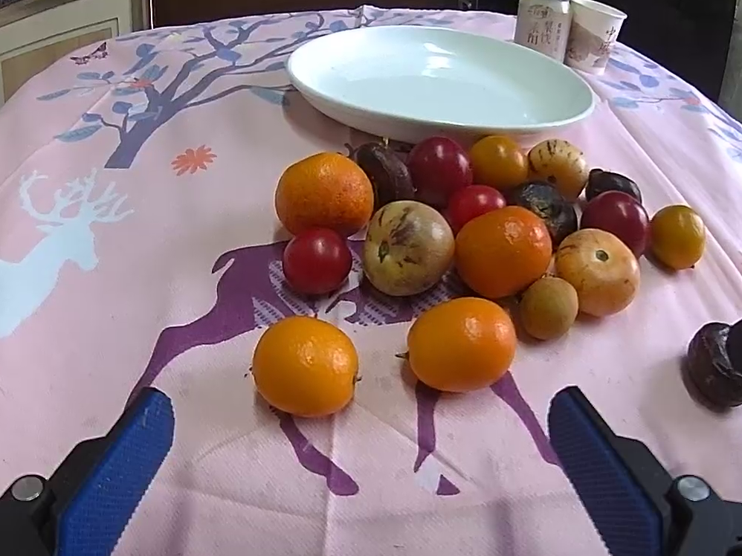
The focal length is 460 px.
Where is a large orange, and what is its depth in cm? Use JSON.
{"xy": [505, 250], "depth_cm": 18.5}
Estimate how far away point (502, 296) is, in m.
0.202
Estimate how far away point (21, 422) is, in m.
0.146
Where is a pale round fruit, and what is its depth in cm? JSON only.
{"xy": [410, 240], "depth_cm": 18.5}
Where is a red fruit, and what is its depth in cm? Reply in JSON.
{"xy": [616, 213], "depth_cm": 21.1}
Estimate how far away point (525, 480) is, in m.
0.142
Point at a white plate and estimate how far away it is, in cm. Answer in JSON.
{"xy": [389, 82], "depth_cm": 38.5}
